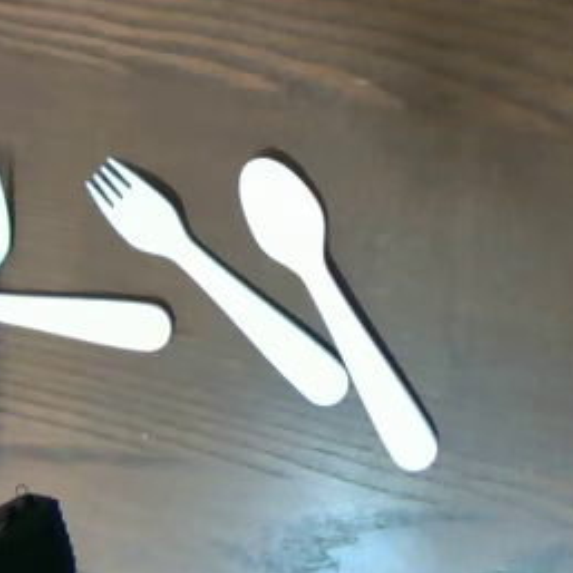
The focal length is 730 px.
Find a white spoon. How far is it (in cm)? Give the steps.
Location: (279, 201)
Edge pixels: (256, 158), (413, 469)
Size in the image = √((413 - 256)² + (469 - 158)²) = 348 px
Actual size ≈ 16.2 cm
Distance = focal length · actual size / size in the image = 730 · 16.2 / 348 = 34.0 cm
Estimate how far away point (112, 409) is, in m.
0.348
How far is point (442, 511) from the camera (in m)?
0.337
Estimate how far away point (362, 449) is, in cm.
34.0
